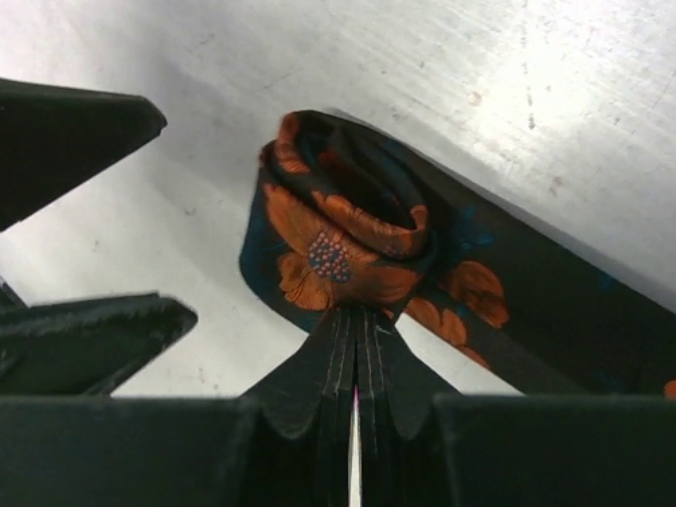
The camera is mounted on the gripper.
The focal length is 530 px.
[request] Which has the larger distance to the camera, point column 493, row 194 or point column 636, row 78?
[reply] point column 493, row 194
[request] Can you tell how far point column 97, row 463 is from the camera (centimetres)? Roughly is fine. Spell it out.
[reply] three centimetres
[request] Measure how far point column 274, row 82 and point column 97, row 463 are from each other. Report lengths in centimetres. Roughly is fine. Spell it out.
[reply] sixteen centimetres
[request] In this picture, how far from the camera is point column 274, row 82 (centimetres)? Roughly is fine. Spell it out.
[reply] eighteen centimetres
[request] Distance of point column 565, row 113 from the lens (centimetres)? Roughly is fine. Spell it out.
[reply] twelve centimetres
